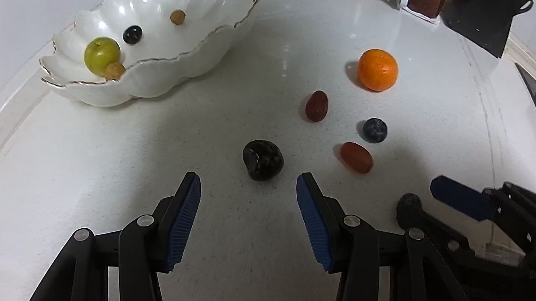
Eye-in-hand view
Measure the width of the dark wrinkled fruit at x=263, y=160 from the image. In m, please. Use a full sentence.
For the dark wrinkled fruit at x=263, y=160, the width is 0.026 meters.
Camera distance of the white countertop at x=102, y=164, in m? Tell me briefly.
The depth of the white countertop is 0.176 meters.
Now find how far the green fruit at x=101, y=54 is from the scalloped white bowl at x=191, y=67. In m, please. Use a full sentence.
The direct distance between the scalloped white bowl and the green fruit at x=101, y=54 works out to 0.128 meters.
Of the two, the scalloped white bowl and the dark wrinkled fruit at x=263, y=160, which is closest to the camera? Use a full sentence.
Between the dark wrinkled fruit at x=263, y=160 and the scalloped white bowl, the nearer to the camera turns out to be the dark wrinkled fruit.
